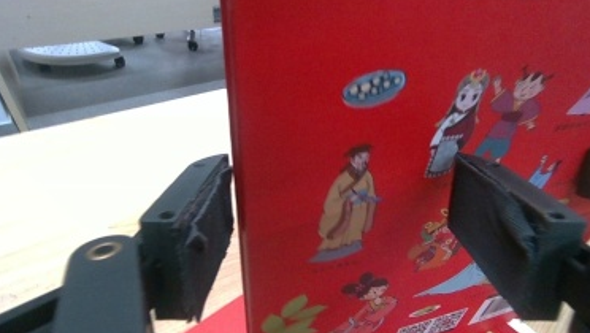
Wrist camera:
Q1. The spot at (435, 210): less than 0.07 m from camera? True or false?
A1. false

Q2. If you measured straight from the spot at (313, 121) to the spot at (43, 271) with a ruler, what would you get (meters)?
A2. Looks like 0.270 m.

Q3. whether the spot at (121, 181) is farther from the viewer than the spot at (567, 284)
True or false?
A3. true

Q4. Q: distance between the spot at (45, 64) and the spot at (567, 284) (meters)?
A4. Estimated: 2.101 m.

